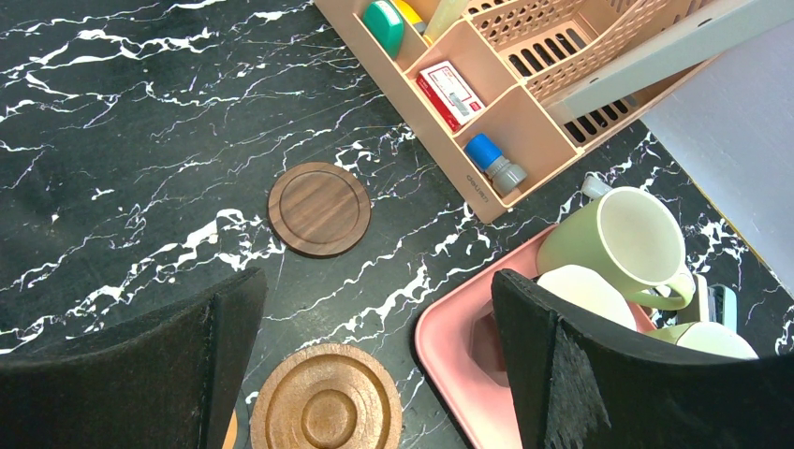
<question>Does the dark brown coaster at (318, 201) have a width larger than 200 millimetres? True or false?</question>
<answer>False</answer>
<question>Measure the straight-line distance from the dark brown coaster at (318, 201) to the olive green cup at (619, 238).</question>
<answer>259 millimetres</answer>
